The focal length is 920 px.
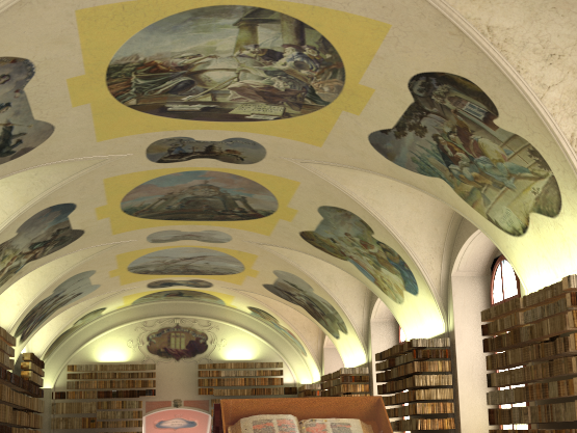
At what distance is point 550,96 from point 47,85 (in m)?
7.36

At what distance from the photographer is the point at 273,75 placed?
14967 mm

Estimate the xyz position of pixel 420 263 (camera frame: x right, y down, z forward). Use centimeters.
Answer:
(298, 106, 2076)

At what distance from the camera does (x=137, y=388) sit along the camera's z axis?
3657 centimetres

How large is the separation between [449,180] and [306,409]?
10.2 meters

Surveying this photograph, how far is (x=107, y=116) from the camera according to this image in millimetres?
16091

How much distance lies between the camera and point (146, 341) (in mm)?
37067

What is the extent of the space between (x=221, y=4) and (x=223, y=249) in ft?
51.9

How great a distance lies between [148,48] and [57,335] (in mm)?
23048

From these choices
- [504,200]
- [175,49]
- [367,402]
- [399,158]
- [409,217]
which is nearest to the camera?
[367,402]

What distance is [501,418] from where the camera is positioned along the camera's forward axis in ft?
50.1

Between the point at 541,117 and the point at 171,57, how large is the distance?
5582mm

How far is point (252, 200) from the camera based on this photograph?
22308mm

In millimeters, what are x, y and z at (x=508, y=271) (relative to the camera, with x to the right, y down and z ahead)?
(4756, 1190, 19793)

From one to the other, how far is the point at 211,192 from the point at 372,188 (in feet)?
14.1

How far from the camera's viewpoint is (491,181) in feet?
50.7

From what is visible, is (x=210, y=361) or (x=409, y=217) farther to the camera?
(x=210, y=361)

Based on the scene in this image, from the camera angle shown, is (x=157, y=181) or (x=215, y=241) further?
(x=215, y=241)

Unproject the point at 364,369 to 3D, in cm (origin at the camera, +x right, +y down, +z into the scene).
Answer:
(232, 467, 2799)

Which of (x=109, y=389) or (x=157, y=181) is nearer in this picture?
(x=157, y=181)

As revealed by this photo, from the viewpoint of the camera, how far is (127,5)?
1232cm

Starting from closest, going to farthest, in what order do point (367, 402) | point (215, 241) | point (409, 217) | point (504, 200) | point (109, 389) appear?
1. point (367, 402)
2. point (504, 200)
3. point (409, 217)
4. point (215, 241)
5. point (109, 389)

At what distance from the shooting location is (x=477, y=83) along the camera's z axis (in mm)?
13263
